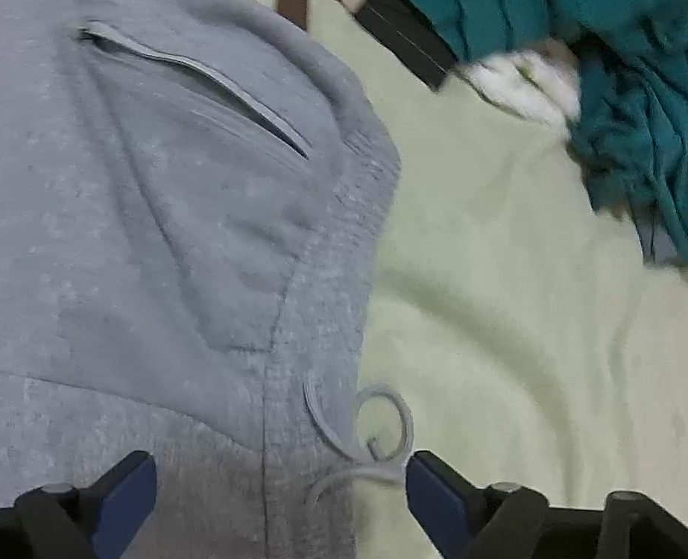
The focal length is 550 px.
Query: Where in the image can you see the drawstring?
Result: (406, 425)
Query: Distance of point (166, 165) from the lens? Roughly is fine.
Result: Around 266 mm.
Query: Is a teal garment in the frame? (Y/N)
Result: Y.
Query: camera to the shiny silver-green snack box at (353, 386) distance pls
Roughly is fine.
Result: Shiny silver-green snack box not visible.
